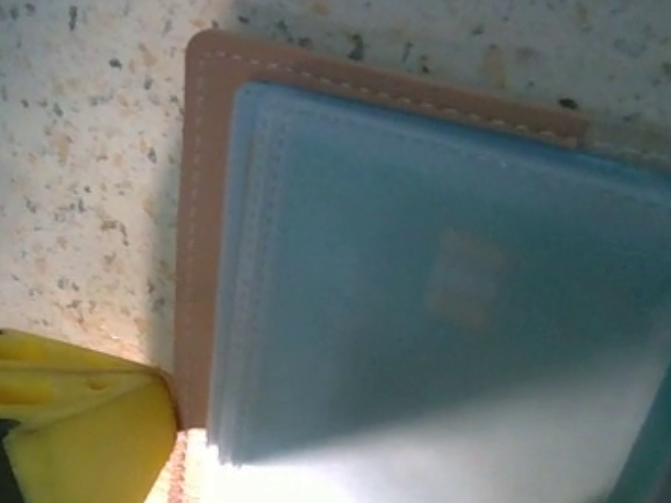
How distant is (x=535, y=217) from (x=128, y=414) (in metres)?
0.08

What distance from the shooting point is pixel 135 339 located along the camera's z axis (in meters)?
0.14

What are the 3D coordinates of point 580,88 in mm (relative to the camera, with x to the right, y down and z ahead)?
(28, -19, 89)

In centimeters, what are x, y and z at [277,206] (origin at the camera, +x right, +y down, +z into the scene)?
(-0.8, -0.6, 10.0)

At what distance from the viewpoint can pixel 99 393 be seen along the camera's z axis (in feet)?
0.39

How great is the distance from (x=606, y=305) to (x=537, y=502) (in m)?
0.03

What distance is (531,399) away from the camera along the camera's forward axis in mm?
84

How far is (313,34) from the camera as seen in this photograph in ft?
0.35

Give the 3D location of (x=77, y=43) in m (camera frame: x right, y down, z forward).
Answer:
(-0.047, -0.037, 0.133)

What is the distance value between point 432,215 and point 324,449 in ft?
0.13

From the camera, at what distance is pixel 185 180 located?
0.12 metres

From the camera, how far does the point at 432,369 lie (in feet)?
0.30

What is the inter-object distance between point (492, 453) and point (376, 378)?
17mm

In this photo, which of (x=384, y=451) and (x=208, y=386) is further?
(x=208, y=386)

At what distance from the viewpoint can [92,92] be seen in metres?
0.13

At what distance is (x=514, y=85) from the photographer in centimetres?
9.3

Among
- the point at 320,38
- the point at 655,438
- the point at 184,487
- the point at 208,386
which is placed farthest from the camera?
the point at 184,487

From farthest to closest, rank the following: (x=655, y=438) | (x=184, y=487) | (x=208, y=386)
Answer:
(x=184, y=487) > (x=208, y=386) > (x=655, y=438)

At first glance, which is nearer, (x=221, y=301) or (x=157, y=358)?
(x=221, y=301)

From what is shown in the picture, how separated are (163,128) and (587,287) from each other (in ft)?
0.25

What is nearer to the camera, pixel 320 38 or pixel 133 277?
pixel 320 38

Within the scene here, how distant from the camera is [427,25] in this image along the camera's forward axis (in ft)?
0.32
